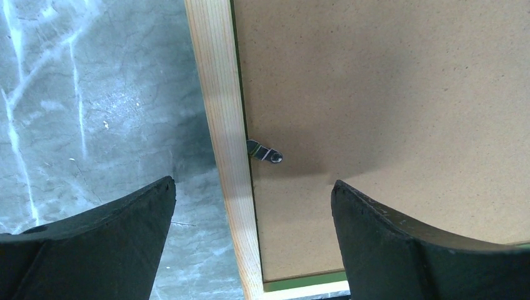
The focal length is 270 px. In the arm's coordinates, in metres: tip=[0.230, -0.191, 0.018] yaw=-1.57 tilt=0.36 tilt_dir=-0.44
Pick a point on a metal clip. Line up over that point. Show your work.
Metal clip: pixel (260, 152)
Where the gripper would land: (253, 183)
Gap right in the image ≈ 0.005 m
Gap up in the image ≈ 0.018 m
Image right, in the arm's axes = (cos(yaw), sin(yaw)) = (cos(-1.57), sin(-1.57)) = (0.001, -1.000)
Image up, in the arm's axes = (-sin(yaw), cos(yaw)) = (1.000, 0.001)
Move = gap right * image right + gap up * image up = 0.005 * (0.001, -1.000) + 0.018 * (1.000, 0.001) = (0.018, -0.005) m
Target = tip + move = (0.230, -0.191) + (0.018, -0.005) = (0.248, -0.196) m
Length of the move = sqrt(0.018^2 + (-0.005)^2) = 0.019 m
Already lined up (within 0.02 m)? 0.019 < 0.02, so yes
